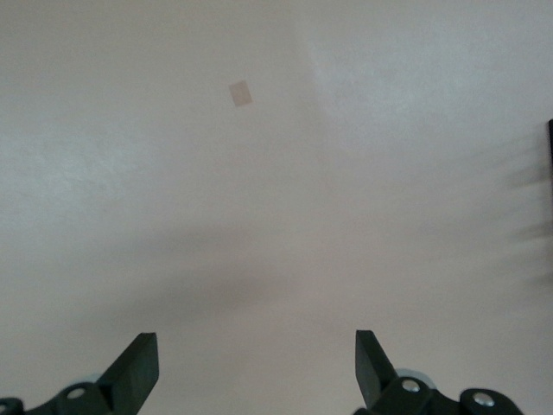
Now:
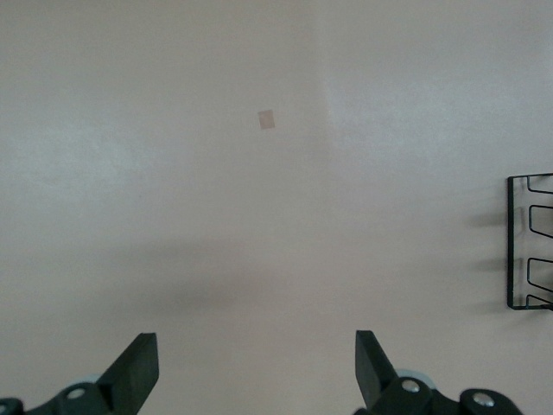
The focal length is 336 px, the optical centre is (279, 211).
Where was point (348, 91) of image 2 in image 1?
[336, 42]
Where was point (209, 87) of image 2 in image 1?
[164, 64]
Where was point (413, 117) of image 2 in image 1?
[421, 62]
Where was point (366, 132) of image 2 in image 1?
[366, 91]
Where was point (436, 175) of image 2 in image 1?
[459, 131]
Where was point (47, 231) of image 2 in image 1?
[2, 267]
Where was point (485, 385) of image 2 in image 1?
[545, 371]
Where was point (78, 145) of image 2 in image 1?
[18, 160]
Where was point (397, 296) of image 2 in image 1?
[428, 284]
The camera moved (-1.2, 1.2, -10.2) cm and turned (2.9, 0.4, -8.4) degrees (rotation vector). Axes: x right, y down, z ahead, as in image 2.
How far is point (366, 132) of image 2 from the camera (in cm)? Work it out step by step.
Match in image 1: (366, 91)
Lens distortion: small
Corrected for the turn = (366, 91) rotated by (-2.9, -0.4, 8.4) degrees = (377, 123)
Disparity in x = 377 - 366 = 11 px
Pixels from centre = 377 - 279 = 98 px
Depth = (focal length * move right - pixels from centre * move ahead) / disparity = (336 * (-1.2) - 98 * (-10.2)) / 11 = (-403.2 - (-999.6)) / 11 = 596.4 / 11 = 54.2 cm
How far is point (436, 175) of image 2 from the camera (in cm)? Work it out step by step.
Match in image 1: (459, 131)
Lens distortion: small
Corrected for the turn = (459, 131) rotated by (-2.9, -0.4, 8.4) degrees = (463, 175)
Disparity in x = 463 - 436 = 27 px
Pixels from centre = 463 - 279 = 184 px
Depth = (focal length * move right - pixels from centre * move ahead) / disparity = (336 * (-1.2) - 184 * (-10.2)) / 27 = (-403.2 - (-1876.8)) / 27 = 1473.6 / 27 = 54.6 cm
